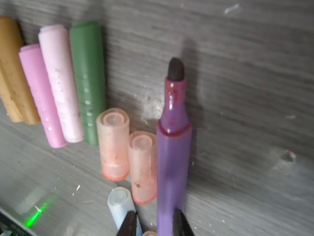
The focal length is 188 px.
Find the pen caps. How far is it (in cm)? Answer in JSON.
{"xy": [57, 82], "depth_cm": 9.0}
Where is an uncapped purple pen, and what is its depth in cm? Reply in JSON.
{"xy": [173, 170], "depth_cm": 8.3}
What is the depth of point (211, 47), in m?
0.066
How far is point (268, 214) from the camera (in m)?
0.088
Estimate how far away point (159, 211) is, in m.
0.101
